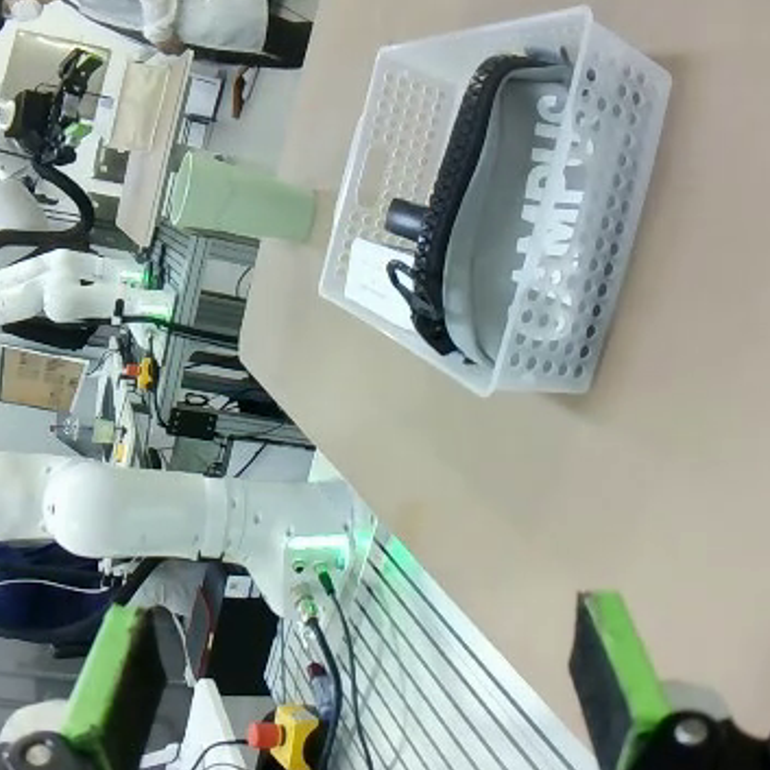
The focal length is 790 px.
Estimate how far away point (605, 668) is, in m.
0.13
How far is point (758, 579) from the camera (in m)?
0.31
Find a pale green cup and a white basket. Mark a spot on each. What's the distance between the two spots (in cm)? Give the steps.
Pale green cup: at (247, 195), depth ≈ 90.8 cm
White basket: at (618, 118), depth ≈ 39.1 cm
Difference in the image plane ≈ 25.8 cm
Depth difference = 90.8 - 39.1 = 51.7 cm
Straight-line distance = sqrt(difference in the image plane^2 + depth difference^2) = sqrt(25.8^2 + 51.7^2) = 57.8 cm
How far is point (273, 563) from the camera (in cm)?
98.2
